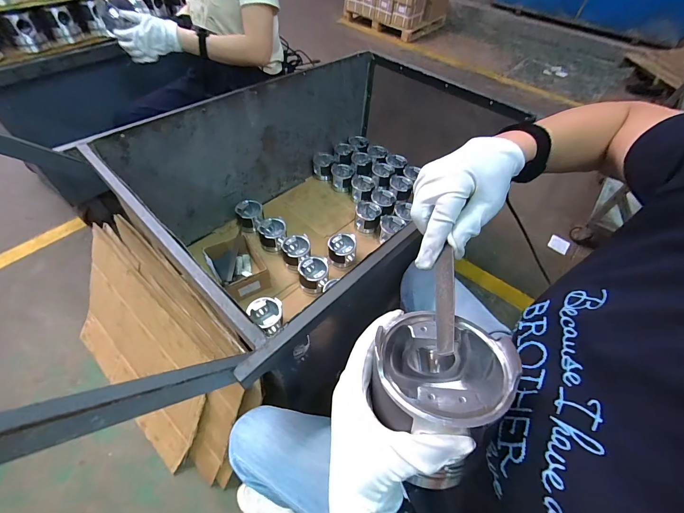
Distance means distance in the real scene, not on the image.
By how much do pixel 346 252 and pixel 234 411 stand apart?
1.848 feet

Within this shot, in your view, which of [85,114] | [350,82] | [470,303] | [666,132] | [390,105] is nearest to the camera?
[666,132]

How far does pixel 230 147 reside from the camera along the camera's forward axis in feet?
3.338

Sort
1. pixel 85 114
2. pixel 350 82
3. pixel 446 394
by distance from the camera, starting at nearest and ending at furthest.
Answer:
pixel 446 394 → pixel 85 114 → pixel 350 82

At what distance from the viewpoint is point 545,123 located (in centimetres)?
35.9

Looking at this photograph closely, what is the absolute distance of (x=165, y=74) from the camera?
3.548 feet

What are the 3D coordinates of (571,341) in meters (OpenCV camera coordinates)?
(0.180, 0.067, 0.241)

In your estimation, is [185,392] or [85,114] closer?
[185,392]

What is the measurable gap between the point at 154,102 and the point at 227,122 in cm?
36.8

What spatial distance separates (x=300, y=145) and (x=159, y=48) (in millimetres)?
531

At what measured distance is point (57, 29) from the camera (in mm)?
979

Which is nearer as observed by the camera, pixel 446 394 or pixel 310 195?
pixel 446 394

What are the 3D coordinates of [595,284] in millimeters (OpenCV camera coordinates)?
(213, 24, 258)

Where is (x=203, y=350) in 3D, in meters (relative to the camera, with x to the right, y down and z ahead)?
(-0.327, 0.222, 0.724)

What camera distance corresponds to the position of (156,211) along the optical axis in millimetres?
917

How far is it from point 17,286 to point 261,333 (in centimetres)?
139.1

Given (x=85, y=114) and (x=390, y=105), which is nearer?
(x=85, y=114)

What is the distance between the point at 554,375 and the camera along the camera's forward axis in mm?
240

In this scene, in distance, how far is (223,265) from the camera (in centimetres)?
108.5

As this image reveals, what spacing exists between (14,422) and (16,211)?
5.251 ft

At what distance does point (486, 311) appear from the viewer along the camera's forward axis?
0.638 meters

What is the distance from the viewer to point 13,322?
1.144 metres

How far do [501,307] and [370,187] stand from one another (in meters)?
0.743
